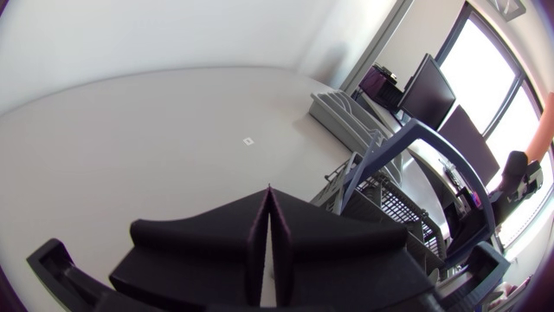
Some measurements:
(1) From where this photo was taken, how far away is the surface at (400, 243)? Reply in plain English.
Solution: The surface at (400, 243) has a depth from the camera of 0.037 metres.
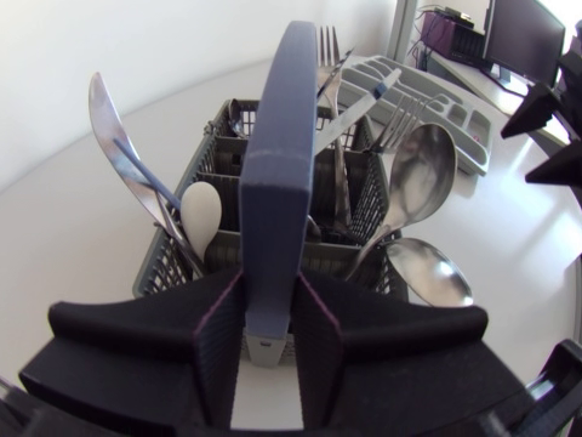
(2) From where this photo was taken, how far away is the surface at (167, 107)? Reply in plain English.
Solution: The surface at (167, 107) has a depth from the camera of 0.468 metres.
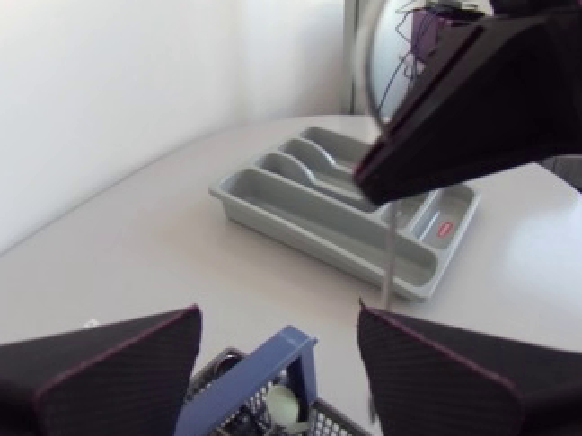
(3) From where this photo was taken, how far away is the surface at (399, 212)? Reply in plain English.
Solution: The surface at (399, 212) has a depth from the camera of 0.623 metres.
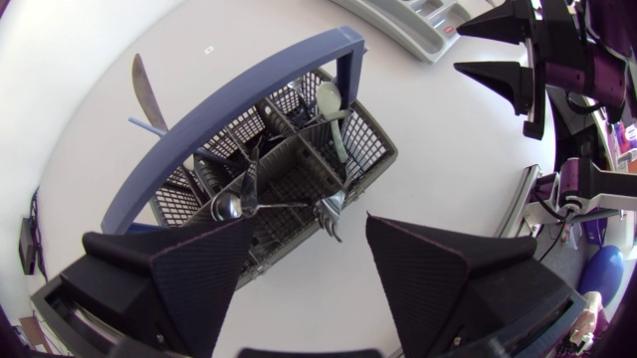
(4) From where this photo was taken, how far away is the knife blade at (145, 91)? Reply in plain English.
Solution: The knife blade at (145, 91) has a depth from the camera of 0.152 metres.
